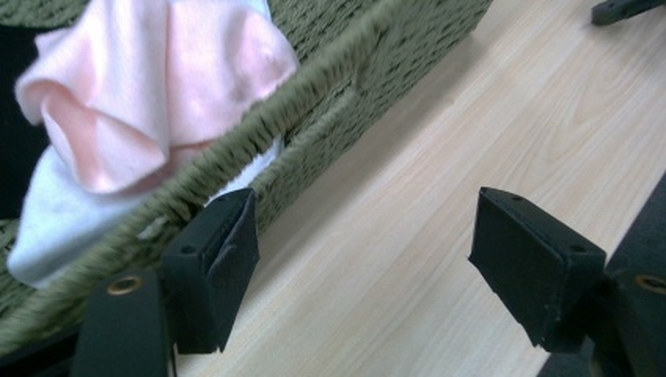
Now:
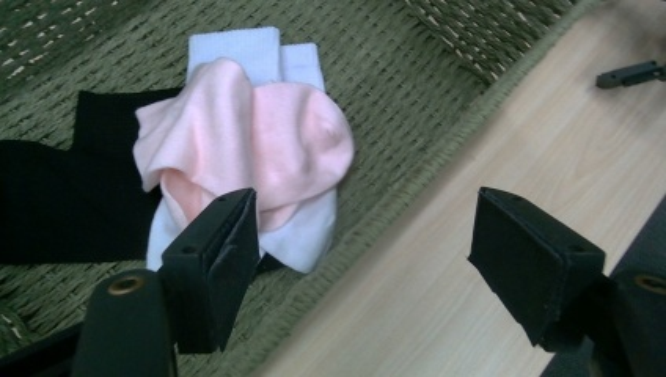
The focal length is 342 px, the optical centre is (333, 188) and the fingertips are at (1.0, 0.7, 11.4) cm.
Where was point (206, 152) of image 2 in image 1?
[104, 67]
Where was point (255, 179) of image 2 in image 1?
[172, 109]
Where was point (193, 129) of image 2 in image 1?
[90, 43]
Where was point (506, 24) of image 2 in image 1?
out of view
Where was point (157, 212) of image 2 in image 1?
[46, 150]
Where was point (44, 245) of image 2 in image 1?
out of view
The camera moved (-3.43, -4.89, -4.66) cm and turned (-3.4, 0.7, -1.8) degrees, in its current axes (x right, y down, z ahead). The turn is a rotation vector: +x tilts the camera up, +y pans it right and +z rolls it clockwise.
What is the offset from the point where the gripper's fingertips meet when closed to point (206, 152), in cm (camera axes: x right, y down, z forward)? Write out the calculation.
Match in image 1: (104, 67)
Lens distortion: small
Without the rotation = (104, 67) rotated by (3.4, -0.7, 1.8) degrees = (97, 35)
Disparity in y = 35 - 152 = -117 px
Pixels from centre = 35 - 188 = -153 px
Depth = (focal length × move down - pixels from centre × move ahead) / disparity = (342 × (-4.89) - (-153) × (-4.66)) / (-117) = (-1672.38 - 712.98) / (-117) = -2385.36 / (-117) = 20.4 cm
Right of the camera = (x - centre x) × depth / focal length = (206 - 333) × 20.4 / 342 = -7.6 cm
Down from the camera = (y - centre y) × depth / focal length = (152 - 188) × 20.4 / 342 = -2.1 cm
Offset = (right, down, depth) - fingertips = (-7.6, -2.1, 20.4) - (1.0, 0.7, 11.4) = (-8.6, -2.8, 9.0) cm
Between the fingers? no
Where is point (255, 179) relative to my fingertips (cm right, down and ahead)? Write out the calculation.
Match in image 1: (172, 109)
Lens distortion: small
Without the rotation = (172, 109) rotated by (3.4, -0.7, 1.8) degrees = (167, 82)
Disparity in y = 82 - 179 = -97 px
Pixels from centre = 82 - 188 = -106 px
Depth = (focal length × move down - pixels from centre × move ahead) / disparity = (342 × (-4.89) - (-106) × (-4.66)) / (-97) = (-1672.38 - 493.96) / (-97) = -2166.34 / (-97) = 22.3 cm
Right of the camera = (x - centre x) × depth / focal length = (255 - 333) × 22.3 / 342 = -5.1 cm
Down from the camera = (y - centre y) × depth / focal length = (179 - 188) × 22.3 / 342 = -0.6 cm
Offset = (right, down, depth) - fingertips = (-5.1, -0.6, 22.3) - (1.0, 0.7, 11.4) = (-6.1, -1.3, 10.9) cm
Between the fingers? no
